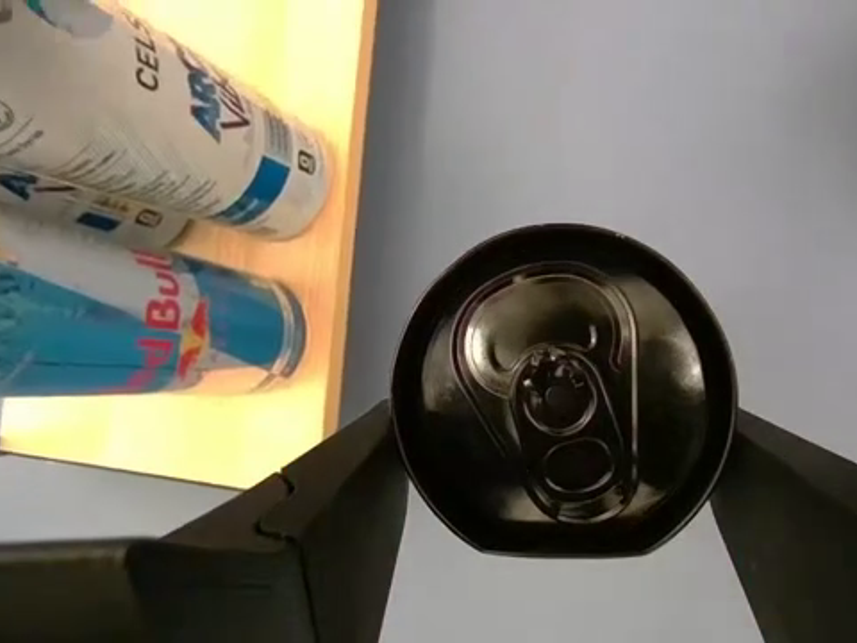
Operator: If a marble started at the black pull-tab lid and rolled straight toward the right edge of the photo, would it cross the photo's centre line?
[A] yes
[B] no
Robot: B
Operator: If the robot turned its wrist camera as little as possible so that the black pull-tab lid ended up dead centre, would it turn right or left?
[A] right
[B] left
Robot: A
